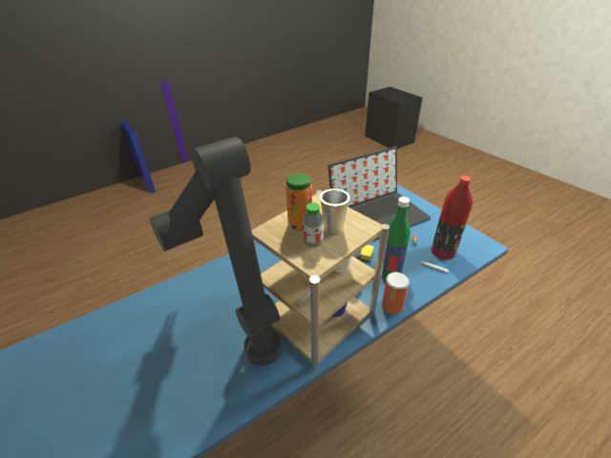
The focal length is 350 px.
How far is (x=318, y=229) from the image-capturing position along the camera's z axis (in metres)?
0.780

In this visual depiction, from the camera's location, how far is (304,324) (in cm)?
102.8

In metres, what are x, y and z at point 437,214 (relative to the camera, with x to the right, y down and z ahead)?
(0.557, -0.062, 1.470)

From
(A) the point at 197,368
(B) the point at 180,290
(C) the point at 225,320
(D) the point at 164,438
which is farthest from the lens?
(B) the point at 180,290

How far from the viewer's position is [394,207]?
1.491 m

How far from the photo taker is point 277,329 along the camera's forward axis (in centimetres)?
102.7

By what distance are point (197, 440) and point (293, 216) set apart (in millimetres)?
564

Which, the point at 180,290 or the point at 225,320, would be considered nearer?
the point at 225,320

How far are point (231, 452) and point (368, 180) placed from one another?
1.289 m

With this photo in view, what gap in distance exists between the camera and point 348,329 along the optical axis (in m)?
1.012

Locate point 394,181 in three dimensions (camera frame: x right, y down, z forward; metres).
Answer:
(0.400, -0.212, 1.563)

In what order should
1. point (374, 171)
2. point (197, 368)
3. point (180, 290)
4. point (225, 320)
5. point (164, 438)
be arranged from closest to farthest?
1. point (164, 438)
2. point (197, 368)
3. point (225, 320)
4. point (180, 290)
5. point (374, 171)

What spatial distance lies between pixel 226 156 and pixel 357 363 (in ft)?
4.786

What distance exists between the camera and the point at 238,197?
68.7 centimetres

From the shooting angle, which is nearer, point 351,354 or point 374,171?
point 351,354

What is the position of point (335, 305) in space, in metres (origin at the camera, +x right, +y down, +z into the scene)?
(0.076, 0.194, 0.878)

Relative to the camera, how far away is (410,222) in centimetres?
140.8

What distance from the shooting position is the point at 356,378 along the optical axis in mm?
1710

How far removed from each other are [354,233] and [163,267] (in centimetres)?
185.4

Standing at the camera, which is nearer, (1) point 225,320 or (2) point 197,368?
(2) point 197,368

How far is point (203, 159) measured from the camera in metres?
0.616

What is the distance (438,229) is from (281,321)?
2.054 ft

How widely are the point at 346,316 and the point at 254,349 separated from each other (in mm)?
288
